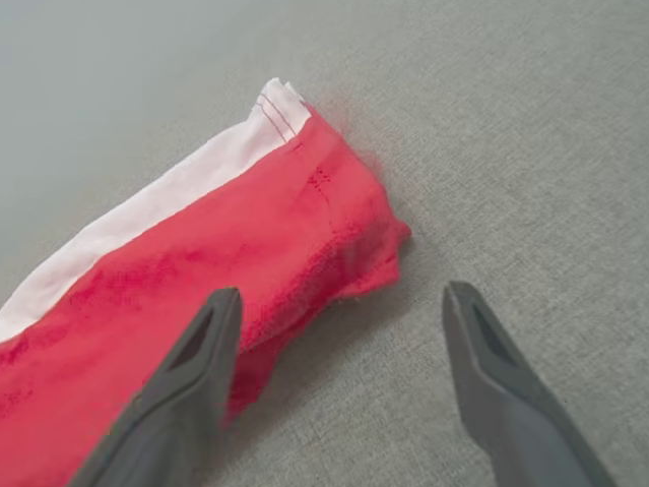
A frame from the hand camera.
### Which sits in front relative to the camera, the point at column 20, row 337 or the point at column 160, row 316?
The point at column 160, row 316.

### Please tell me the depth of the point at column 370, row 439 as seen from the camera.
0.137 m.

### Where along the depth axis is the point at column 78, row 299, counting from the camera?
0.227 m.

